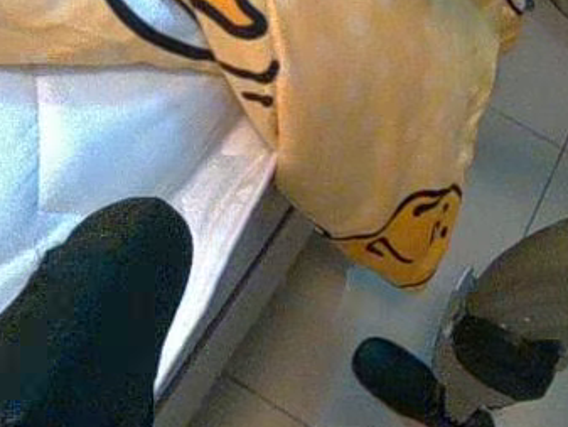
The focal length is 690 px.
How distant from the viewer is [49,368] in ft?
0.21

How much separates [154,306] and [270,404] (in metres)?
0.75

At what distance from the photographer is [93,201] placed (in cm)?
29.0

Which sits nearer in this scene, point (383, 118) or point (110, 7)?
point (110, 7)

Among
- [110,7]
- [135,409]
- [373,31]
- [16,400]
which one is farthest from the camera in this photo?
[373,31]

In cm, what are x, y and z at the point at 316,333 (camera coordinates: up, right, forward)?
(-14.9, 3.9, 85.2)

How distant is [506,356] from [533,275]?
3.12 inches

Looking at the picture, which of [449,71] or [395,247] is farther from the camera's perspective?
[395,247]

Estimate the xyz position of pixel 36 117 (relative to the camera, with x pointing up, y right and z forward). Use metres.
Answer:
(0.038, -0.097, 0.272)

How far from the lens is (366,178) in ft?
1.31

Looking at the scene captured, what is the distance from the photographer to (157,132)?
1.001 ft

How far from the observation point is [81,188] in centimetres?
28.5

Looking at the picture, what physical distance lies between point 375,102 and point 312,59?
0.06m

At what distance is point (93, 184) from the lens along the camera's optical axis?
288 millimetres

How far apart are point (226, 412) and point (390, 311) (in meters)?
0.24

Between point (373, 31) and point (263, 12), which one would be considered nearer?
point (263, 12)

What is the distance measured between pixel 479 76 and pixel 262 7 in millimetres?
226

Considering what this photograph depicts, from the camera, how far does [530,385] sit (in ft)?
1.64

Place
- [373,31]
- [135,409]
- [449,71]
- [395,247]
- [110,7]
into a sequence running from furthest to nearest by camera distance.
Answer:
[395,247] → [449,71] → [373,31] → [110,7] → [135,409]

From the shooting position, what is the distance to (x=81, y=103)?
282mm

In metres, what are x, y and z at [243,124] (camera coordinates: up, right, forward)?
(0.044, -0.020, 0.339)

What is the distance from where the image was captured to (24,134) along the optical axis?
0.27 metres

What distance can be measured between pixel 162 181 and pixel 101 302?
246mm
